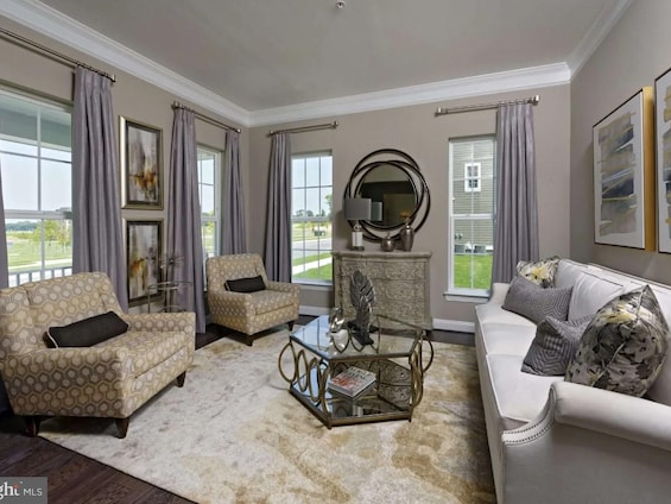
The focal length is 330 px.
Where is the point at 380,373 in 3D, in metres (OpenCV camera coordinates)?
(0.35, 0.92, 2.51)

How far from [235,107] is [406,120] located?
2.32 meters

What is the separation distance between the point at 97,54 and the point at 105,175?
1.08m

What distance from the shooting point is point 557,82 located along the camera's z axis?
3365 millimetres

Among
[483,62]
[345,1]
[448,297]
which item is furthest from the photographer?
[448,297]

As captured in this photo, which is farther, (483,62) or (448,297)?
(448,297)

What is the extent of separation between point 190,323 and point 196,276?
1459 mm

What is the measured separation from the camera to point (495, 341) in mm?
2093

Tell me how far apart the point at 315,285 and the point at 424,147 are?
2.28m

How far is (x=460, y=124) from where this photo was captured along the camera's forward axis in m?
3.75

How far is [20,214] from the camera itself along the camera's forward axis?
2.61m

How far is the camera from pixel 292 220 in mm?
4772

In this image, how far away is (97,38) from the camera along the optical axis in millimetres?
2941

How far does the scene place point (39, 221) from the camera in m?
2.77

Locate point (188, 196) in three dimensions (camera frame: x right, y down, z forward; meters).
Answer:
(-1.64, -0.62, 3.79)

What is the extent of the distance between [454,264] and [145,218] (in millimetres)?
3447

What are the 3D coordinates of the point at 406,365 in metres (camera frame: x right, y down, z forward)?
(0.59, 0.93, 2.73)

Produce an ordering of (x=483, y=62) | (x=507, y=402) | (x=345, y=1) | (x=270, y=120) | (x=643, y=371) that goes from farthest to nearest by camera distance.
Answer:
1. (x=270, y=120)
2. (x=483, y=62)
3. (x=345, y=1)
4. (x=507, y=402)
5. (x=643, y=371)

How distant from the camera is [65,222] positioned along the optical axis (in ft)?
9.63

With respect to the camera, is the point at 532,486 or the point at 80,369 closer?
the point at 532,486

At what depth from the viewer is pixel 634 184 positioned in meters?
2.09

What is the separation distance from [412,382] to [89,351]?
1870 mm

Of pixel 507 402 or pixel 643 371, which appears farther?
pixel 507 402
